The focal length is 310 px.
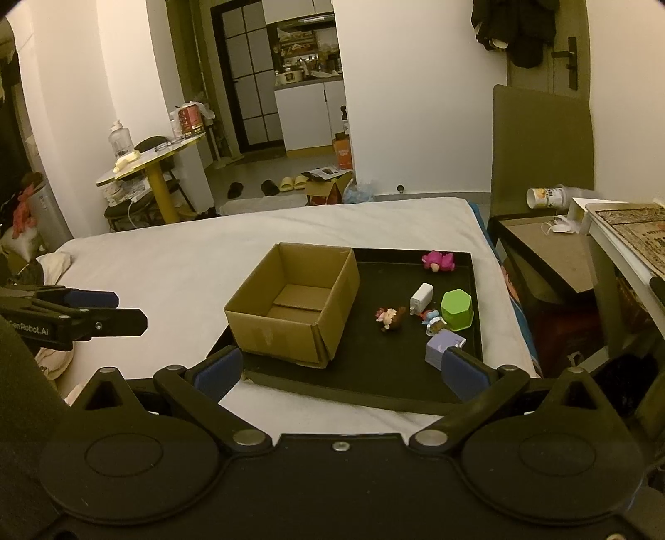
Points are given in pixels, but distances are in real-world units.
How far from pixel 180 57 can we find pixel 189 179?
5.329ft

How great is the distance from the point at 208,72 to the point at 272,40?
2.541 feet

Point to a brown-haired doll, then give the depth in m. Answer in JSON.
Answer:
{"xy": [390, 318], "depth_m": 0.467}

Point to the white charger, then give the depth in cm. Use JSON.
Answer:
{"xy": [422, 299], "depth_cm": 48.3}

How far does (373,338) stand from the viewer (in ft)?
1.563

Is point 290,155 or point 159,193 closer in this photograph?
point 159,193

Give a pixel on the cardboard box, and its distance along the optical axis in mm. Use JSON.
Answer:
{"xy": [290, 307], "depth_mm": 539}

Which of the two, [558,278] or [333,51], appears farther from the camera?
[333,51]

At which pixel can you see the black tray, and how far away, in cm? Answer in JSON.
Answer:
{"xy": [374, 391], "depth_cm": 40.1}

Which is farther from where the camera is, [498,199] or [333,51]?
[333,51]

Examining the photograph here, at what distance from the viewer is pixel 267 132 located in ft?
10.010

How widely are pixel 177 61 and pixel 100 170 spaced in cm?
156.8

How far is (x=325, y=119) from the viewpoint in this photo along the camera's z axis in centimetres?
250.3

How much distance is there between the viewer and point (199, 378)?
0.089 meters

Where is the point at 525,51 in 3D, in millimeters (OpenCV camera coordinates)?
(734, -902, 831)

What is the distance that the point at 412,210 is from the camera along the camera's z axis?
77.5 centimetres

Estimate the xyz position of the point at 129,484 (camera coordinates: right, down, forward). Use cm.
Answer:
(-3.7, 3.7, 3.5)

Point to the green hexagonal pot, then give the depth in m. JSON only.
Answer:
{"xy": [457, 310], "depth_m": 0.430}

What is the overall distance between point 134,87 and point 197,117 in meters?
0.876

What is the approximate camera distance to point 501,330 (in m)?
0.431

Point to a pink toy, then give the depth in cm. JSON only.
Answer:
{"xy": [438, 261], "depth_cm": 56.5}

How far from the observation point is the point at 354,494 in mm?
42

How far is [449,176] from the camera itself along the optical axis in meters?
1.629
